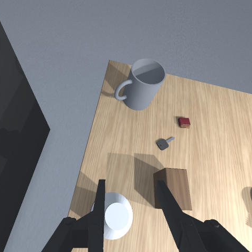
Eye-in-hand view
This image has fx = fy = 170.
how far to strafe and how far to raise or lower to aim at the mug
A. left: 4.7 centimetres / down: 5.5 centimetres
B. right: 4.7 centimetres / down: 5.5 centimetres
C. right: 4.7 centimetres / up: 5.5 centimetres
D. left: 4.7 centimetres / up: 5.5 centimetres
C
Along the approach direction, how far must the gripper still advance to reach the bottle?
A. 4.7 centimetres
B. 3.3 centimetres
A
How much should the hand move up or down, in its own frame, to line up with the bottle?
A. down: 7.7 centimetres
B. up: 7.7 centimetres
A
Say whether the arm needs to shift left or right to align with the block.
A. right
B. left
A
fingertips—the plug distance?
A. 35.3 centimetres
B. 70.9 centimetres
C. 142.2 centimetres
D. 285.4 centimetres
A
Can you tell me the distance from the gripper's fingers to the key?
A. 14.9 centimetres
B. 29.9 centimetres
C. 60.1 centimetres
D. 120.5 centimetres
B
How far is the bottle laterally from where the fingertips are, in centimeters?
left: 0.9 centimetres
